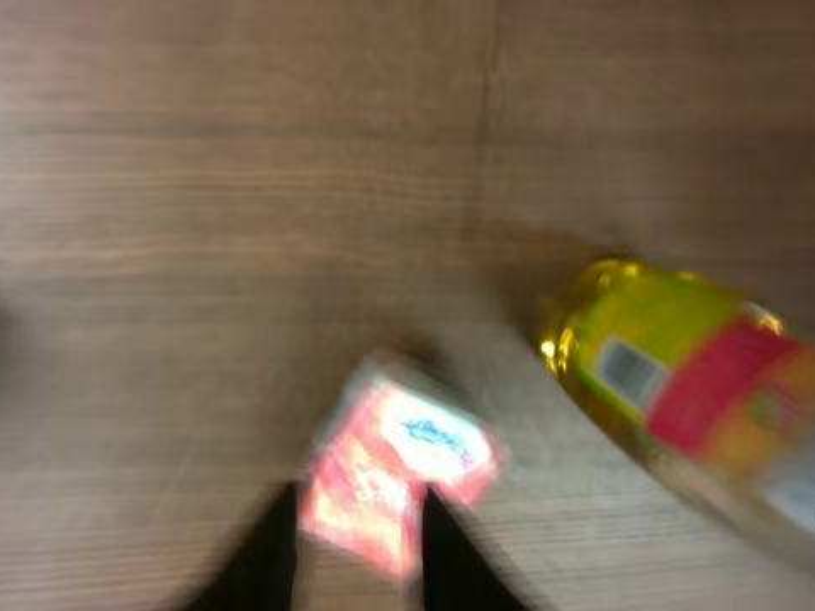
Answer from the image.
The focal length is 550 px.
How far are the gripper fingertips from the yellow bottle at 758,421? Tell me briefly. It's 11.1 cm.
